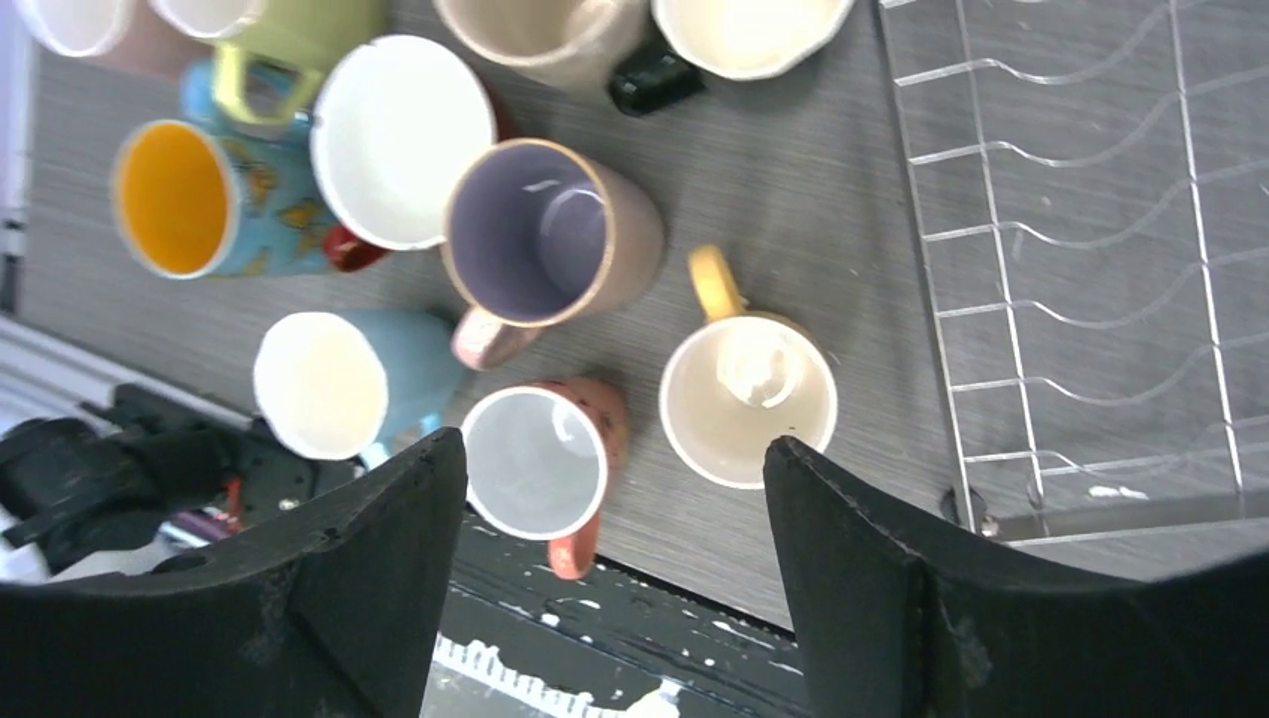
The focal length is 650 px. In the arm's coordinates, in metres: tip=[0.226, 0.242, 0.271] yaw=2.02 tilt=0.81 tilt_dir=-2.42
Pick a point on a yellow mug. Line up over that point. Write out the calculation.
Yellow mug: at (747, 380)
Where the gripper would land: (720, 365)
Offset right in the image ≈ 0.012 m
Offset up in the image ≈ -0.009 m
Image right, in the arm's axes = (cos(yaw), sin(yaw)) = (cos(2.02), sin(2.02)) = (-0.434, 0.901)
Image up, in the arm's axes = (-sin(yaw), cos(yaw)) = (-0.901, -0.434)
Move = offset right · image right + offset up · image up = 0.012 · (-0.434, 0.901) + (-0.009) · (-0.901, -0.434) = (0.003, 0.015) m
Goal = tip + move = (0.226, 0.242) + (0.003, 0.015) = (0.229, 0.257) m
Distance to move = √(0.003² + 0.015²) = 0.015 m
Already lined up (within 0.02 m)? 0.015 < 0.02, so yes
